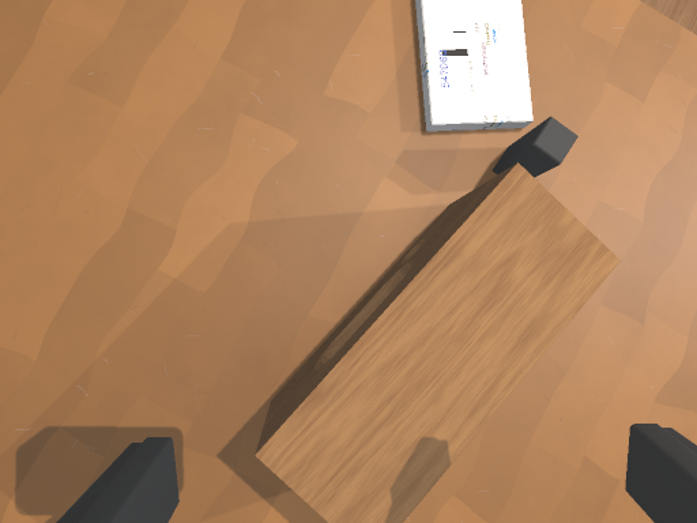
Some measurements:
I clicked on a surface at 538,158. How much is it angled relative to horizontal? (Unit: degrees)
89

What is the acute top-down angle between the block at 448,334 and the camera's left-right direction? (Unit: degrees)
47

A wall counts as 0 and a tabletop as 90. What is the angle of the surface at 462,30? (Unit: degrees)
90

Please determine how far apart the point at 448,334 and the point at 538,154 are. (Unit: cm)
12.6

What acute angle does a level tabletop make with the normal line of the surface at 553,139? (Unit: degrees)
90

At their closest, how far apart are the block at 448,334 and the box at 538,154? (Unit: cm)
3.7

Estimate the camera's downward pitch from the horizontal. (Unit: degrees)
83

